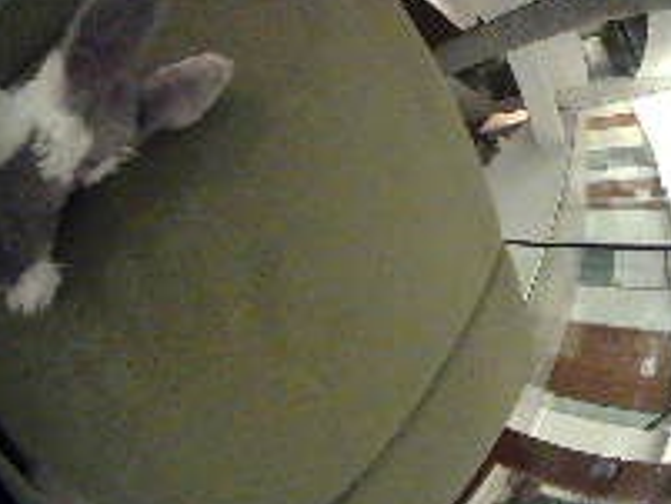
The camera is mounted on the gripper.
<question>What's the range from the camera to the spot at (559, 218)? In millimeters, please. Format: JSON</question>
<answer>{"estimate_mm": 2292}</answer>
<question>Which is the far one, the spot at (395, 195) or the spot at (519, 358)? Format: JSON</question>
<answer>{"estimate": "spot at (519, 358)"}</answer>
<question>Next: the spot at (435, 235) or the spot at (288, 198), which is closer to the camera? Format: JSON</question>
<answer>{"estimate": "spot at (288, 198)"}</answer>
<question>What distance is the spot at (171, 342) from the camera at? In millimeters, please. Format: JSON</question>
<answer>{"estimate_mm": 159}</answer>
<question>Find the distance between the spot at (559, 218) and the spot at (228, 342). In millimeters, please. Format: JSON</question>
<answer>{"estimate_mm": 3520}</answer>
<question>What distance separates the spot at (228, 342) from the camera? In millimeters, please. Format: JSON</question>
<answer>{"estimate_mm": 181}</answer>
